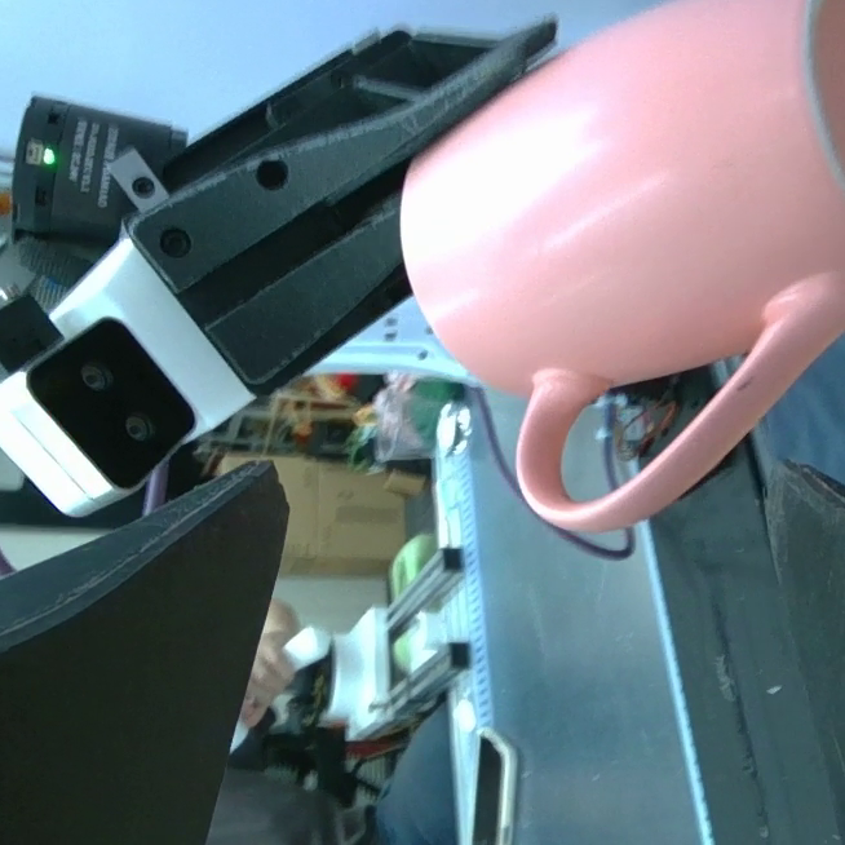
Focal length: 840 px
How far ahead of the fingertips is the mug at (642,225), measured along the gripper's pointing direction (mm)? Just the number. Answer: 43
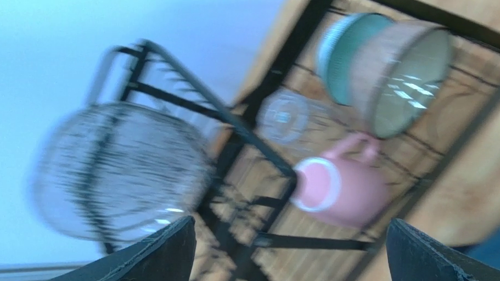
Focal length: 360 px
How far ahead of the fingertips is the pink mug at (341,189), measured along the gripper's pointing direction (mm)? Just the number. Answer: 147
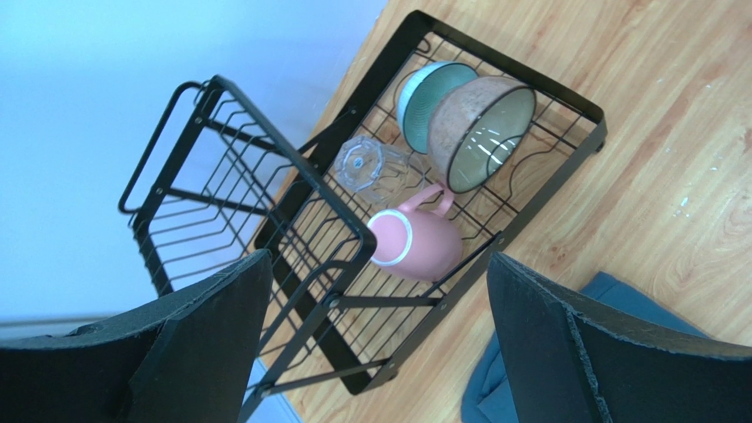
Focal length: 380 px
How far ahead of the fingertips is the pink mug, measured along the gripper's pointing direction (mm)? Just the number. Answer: 136
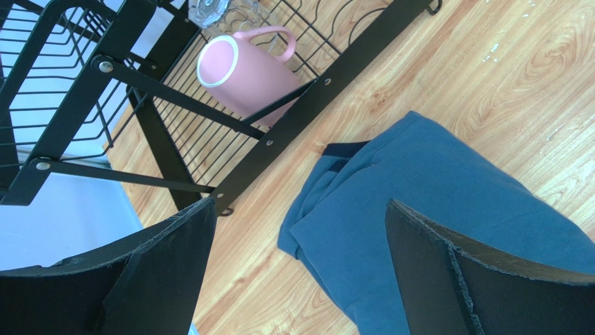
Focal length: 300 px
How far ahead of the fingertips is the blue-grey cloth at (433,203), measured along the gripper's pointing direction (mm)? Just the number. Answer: 73
